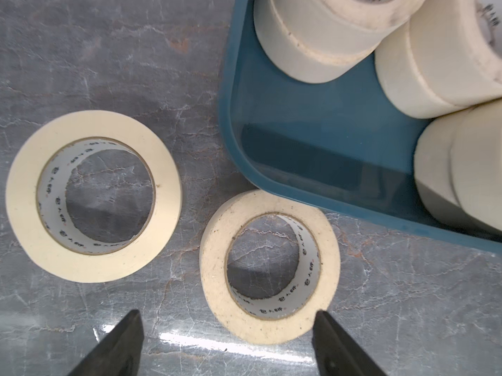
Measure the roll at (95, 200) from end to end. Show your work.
Real span ≈ 11.5 cm
Edges: (50, 121), (136, 270)
Span in pixels = √((136 - 50)² + (270 - 121)²) = 172 px
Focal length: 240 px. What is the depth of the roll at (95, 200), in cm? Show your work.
Depth = focal length · real span / span in pixels = 240 · 11.5 / 172 = 16.0 cm
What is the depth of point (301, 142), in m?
0.230
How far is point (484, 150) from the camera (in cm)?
18.8
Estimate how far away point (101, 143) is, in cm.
17.9
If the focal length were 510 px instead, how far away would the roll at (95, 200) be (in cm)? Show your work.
Depth = focal length · real span / span in pixels = 510 · 11.5 / 172 = 34.1 cm
